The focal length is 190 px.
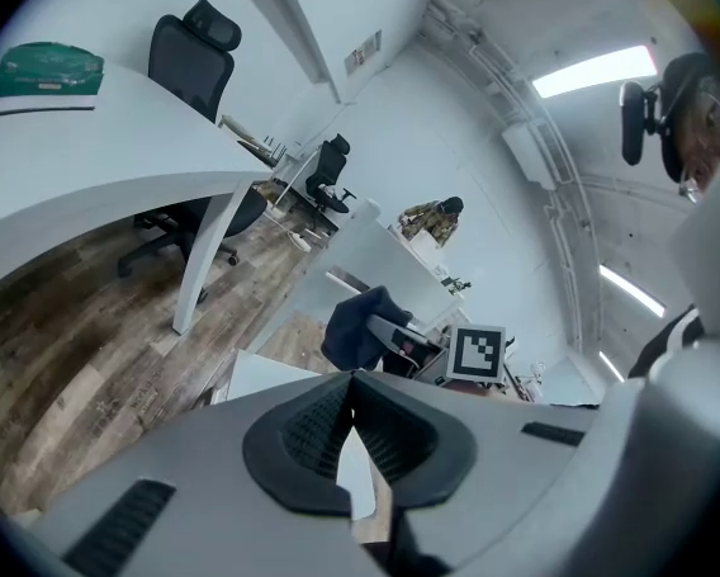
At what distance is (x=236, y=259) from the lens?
1.03m

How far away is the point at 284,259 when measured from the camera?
1490 mm

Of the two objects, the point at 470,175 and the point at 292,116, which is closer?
the point at 292,116

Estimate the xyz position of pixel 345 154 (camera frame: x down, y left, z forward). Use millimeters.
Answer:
(-1813, 182, 2250)

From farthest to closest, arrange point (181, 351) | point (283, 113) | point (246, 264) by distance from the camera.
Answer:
point (283, 113)
point (246, 264)
point (181, 351)

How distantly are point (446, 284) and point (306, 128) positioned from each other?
8.039 ft

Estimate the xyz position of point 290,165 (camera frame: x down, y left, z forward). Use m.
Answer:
(-1.715, 0.950, 2.284)

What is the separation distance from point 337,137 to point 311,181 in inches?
27.35

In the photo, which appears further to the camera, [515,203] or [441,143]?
[515,203]

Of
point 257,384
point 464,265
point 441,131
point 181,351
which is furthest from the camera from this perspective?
point 464,265

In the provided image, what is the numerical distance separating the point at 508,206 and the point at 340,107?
2.93m

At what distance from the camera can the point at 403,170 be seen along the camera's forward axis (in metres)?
2.39

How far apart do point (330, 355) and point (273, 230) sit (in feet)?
5.45

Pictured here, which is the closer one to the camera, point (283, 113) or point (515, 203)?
point (283, 113)

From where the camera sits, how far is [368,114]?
2030 millimetres

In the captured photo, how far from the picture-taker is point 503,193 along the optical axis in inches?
95.48

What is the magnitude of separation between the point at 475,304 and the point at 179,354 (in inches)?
158.63

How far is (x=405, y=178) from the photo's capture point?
2.44 metres

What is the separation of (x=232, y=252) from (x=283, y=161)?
1.84 meters

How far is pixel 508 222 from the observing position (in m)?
2.63

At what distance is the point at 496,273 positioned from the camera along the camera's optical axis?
9.983 feet

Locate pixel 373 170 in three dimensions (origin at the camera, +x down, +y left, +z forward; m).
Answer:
(-1.638, -0.197, 2.402)

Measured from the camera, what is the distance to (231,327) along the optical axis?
0.82 meters
